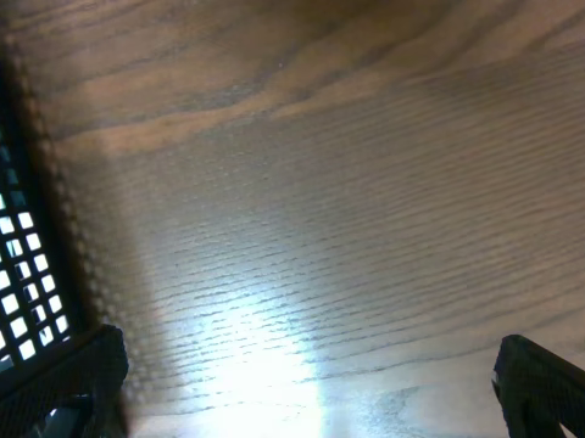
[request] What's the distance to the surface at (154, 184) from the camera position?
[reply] Somewhere near 23.5 centimeters.
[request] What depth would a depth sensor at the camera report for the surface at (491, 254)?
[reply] Roughly 22.7 centimeters.
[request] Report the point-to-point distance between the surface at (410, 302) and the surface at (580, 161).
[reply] They're about 12.5 centimeters apart.
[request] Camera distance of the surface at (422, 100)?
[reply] The camera is 21.5 centimeters from the surface at (422, 100).
